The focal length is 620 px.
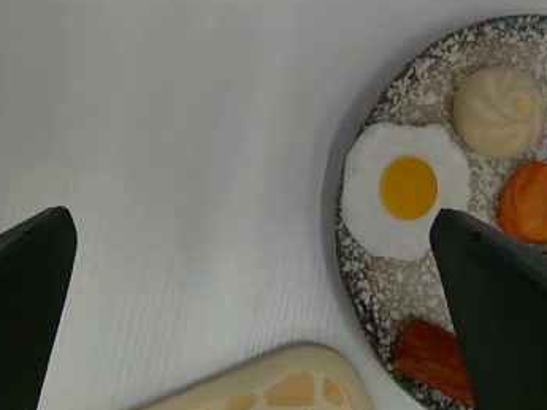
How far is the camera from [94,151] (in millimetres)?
370

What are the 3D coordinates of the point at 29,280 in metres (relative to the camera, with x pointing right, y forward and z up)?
(-0.048, 0.121, -0.015)

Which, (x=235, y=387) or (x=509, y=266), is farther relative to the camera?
(x=235, y=387)

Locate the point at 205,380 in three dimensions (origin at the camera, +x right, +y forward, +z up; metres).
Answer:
(-0.041, 0.382, -0.105)

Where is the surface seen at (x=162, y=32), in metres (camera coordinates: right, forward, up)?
(-0.069, 0.377, 0.108)

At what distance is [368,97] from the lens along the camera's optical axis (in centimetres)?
39.9

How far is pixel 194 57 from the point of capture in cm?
38.0

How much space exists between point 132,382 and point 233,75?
0.196m

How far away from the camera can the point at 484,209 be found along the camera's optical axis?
40.6 centimetres

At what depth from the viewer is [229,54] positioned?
38.3 centimetres

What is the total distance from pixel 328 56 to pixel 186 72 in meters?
0.093

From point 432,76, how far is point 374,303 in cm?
14.9

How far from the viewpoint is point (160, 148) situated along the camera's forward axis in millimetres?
377

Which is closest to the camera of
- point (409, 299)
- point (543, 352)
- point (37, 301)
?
point (543, 352)

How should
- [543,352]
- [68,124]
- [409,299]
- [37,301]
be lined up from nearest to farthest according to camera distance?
[543,352] → [37,301] → [68,124] → [409,299]

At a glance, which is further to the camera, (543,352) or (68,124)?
(68,124)

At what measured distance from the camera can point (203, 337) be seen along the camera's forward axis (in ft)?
1.251

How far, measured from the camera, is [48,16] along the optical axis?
1.199 feet

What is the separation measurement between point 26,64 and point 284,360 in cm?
23.8

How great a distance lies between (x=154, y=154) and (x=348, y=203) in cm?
12.1

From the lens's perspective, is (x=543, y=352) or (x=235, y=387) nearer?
(x=543, y=352)

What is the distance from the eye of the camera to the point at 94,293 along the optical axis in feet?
1.216

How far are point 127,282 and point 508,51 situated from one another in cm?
28.7
